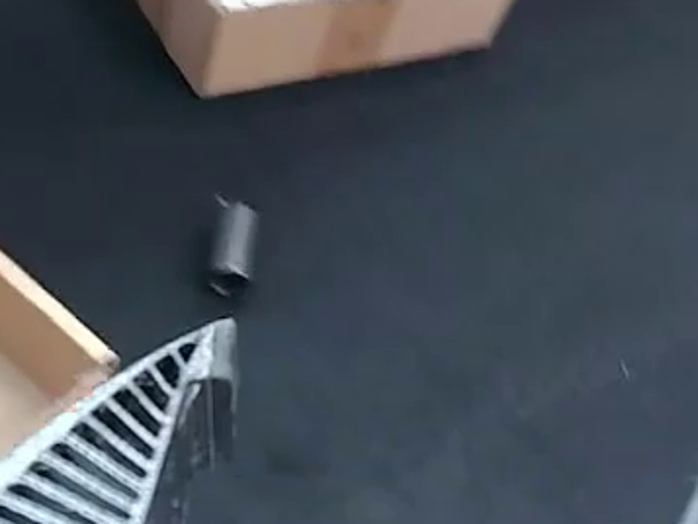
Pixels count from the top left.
<question>Along the viewing direction, how far away is the spot at [530, 274] in m? Answer in a sentence.</question>
<answer>The spot at [530, 274] lies at roughly 0.434 m from the camera.</answer>
<question>From where this photo was taken, how far away is the spot at [436, 304] in m? Answer in a sentence.</question>
<answer>Relative to the camera, the spot at [436, 304] sits at a depth of 0.403 m.</answer>
<question>How far off is the spot at [36, 186] from whoever took this picture in m? Answer in a sentence.</question>
<answer>The distance between the lens and the spot at [36, 186] is 0.364 m.</answer>
<question>please estimate depth for the spot at [478, 337]
In m, please. Answer in a sentence.</question>
<answer>The camera sees the spot at [478, 337] at a depth of 0.400 m.</answer>
